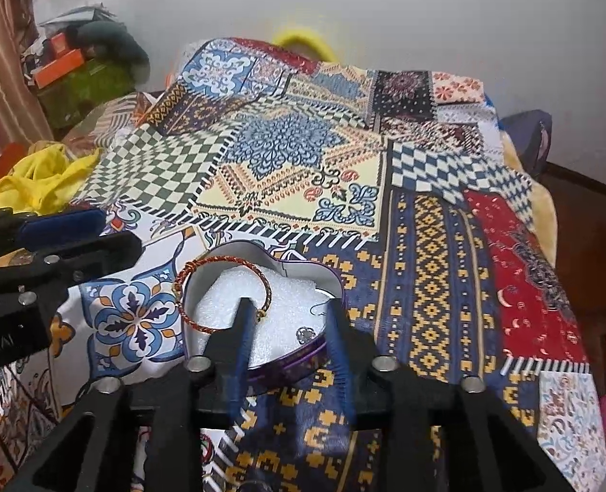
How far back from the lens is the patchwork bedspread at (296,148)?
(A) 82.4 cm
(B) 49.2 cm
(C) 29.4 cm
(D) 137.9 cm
(C) 29.4 cm
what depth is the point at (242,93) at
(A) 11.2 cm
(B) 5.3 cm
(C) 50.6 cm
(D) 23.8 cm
(C) 50.6 cm
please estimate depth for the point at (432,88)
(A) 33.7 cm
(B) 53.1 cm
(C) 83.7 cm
(B) 53.1 cm
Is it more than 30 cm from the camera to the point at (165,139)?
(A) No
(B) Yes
(B) Yes
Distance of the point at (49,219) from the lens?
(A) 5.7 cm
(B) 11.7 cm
(B) 11.7 cm
